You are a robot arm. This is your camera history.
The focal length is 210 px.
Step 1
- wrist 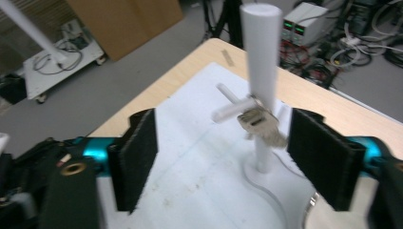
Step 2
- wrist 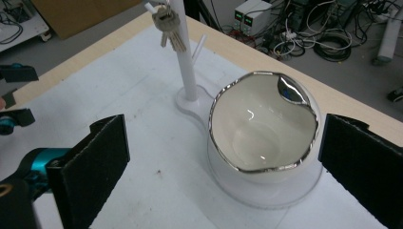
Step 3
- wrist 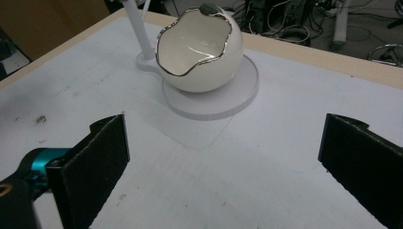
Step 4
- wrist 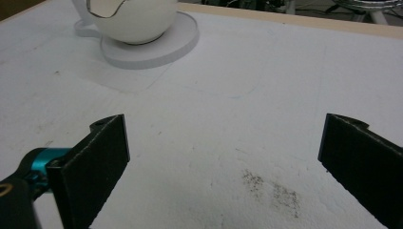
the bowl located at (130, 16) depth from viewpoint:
26.8cm
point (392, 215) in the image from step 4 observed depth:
6.3cm
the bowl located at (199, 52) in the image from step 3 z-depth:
36.5cm
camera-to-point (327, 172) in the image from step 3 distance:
24.5cm
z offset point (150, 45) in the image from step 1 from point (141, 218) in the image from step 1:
149.6cm
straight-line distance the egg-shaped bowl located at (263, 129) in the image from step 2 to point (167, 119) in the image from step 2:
16.0cm
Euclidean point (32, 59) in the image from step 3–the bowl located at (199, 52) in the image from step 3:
193.3cm
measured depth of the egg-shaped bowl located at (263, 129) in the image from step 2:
31.1cm
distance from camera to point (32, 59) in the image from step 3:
167.4cm
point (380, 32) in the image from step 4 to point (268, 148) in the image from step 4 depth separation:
12.1cm
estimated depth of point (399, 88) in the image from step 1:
102.6cm
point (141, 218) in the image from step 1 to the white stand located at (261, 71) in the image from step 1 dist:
30.2cm
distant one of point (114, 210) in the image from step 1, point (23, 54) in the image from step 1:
Point (23, 54) in the image from step 1
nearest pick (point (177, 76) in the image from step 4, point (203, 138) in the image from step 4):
Point (203, 138) in the image from step 4
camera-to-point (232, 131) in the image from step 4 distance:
22.1cm
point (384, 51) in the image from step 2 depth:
121.6cm
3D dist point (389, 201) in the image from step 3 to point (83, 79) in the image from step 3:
48.5cm
